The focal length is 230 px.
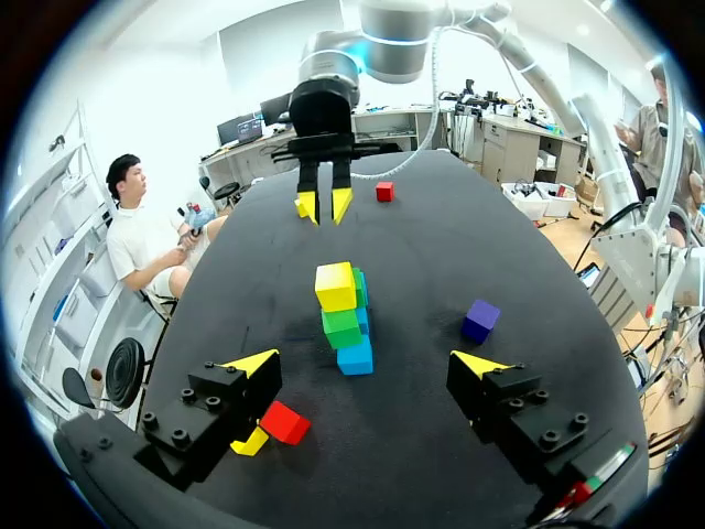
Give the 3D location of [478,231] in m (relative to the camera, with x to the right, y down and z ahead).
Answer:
(0.197, -0.065, 0.360)

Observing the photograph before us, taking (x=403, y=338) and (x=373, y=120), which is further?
(x=373, y=120)

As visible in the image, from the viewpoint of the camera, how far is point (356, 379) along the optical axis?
0.216 metres

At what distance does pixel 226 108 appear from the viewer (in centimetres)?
218.4

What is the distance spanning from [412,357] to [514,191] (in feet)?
6.458

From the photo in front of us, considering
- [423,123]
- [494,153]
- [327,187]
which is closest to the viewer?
[327,187]

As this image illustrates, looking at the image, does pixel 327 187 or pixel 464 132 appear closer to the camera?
pixel 327 187

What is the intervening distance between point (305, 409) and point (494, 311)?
0.218 meters

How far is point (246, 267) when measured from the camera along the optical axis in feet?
1.216

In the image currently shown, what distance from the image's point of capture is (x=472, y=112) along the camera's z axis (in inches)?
67.01

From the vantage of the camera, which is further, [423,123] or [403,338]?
[423,123]

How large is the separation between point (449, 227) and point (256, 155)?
302.8 centimetres

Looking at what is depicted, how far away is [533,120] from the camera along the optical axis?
1.811 meters

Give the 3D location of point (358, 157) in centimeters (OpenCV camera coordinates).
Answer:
(-0.6, -13.9, 26.3)

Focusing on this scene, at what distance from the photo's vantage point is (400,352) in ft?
0.763

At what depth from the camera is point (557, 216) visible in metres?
1.546

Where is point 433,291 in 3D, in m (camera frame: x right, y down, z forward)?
(0.089, 0.028, 0.285)

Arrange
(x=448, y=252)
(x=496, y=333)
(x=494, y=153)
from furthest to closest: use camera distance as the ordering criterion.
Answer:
1. (x=494, y=153)
2. (x=448, y=252)
3. (x=496, y=333)

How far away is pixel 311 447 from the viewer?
0.166 metres

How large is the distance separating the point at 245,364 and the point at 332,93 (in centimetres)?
24.1

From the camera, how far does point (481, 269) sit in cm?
29.9

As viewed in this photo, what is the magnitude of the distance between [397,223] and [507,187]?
1.755m

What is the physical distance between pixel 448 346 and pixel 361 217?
288 mm
